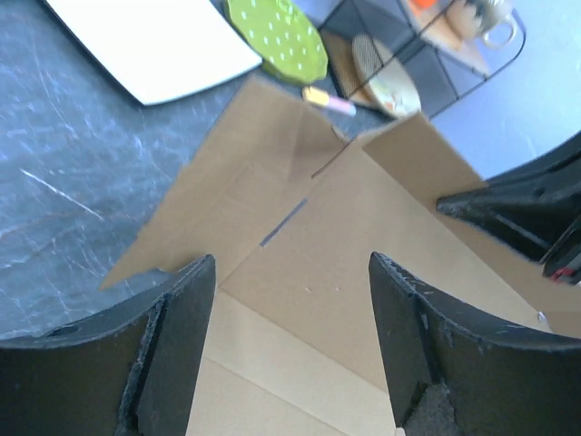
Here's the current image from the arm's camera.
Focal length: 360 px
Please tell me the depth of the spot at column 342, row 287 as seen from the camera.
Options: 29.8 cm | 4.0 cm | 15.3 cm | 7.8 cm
29.8 cm
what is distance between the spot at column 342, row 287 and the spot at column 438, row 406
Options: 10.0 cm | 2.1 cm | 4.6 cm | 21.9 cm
21.9 cm
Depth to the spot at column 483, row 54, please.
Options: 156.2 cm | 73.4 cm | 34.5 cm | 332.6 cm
73.4 cm
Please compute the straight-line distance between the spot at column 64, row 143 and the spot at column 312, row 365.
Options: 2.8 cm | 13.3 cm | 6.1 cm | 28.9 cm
28.9 cm
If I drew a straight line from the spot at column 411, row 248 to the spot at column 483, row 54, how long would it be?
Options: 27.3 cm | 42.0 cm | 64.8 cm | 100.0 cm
64.8 cm
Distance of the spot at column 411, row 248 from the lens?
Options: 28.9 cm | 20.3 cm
28.9 cm
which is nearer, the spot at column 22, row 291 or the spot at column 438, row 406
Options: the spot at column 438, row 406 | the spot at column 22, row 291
the spot at column 438, row 406
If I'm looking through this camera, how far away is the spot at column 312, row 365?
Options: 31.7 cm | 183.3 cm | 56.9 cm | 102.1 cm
31.7 cm
